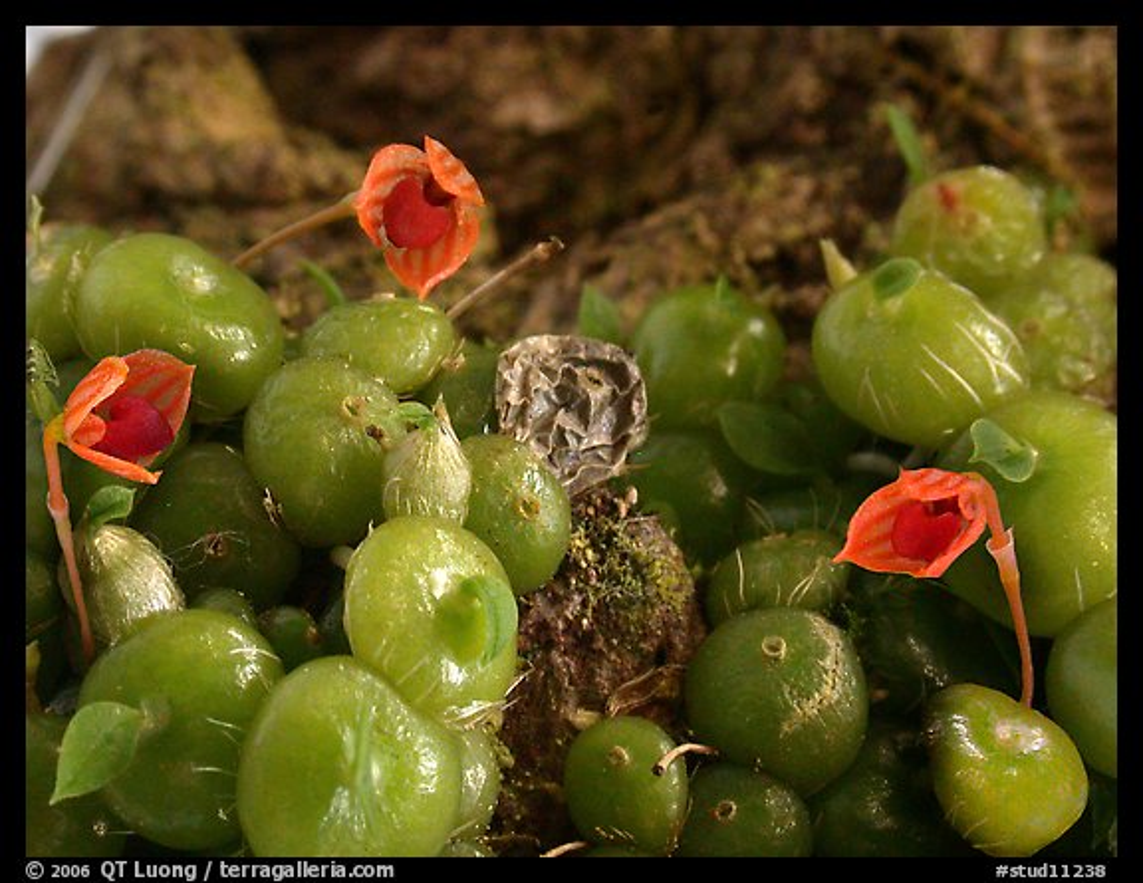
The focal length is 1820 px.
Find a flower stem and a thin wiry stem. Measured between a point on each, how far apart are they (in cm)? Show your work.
Flower stem: at (1009, 584), depth ≈ 9.6 cm
Thin wiry stem: at (66, 540), depth ≈ 8.9 cm
Difference in the image plane ≈ 4.8 cm
Depth difference = 9.6 − 8.9 = 0.7 cm
Total distance = √(difference in the image plane² + depth difference²) = √(4.8² + 0.7²) = 4.9 cm
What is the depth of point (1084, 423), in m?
0.101
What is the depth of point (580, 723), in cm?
9.8
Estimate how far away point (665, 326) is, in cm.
11.8
